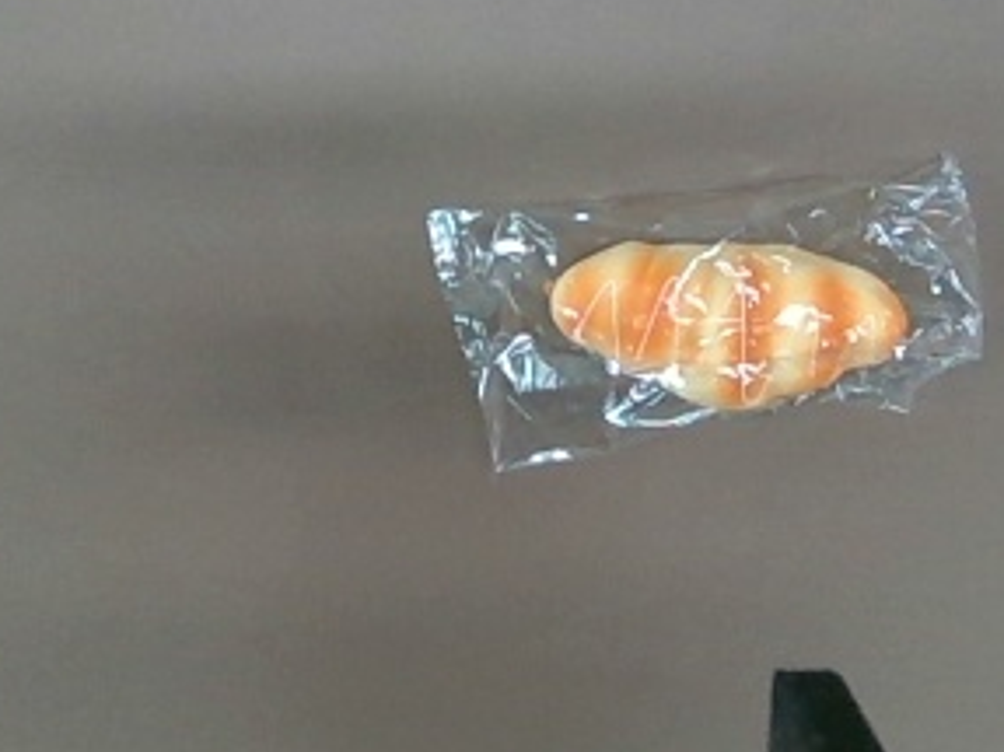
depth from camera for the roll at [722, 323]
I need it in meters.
0.490 m
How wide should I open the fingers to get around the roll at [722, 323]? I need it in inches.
2.4 in
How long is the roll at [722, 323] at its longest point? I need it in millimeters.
129 mm
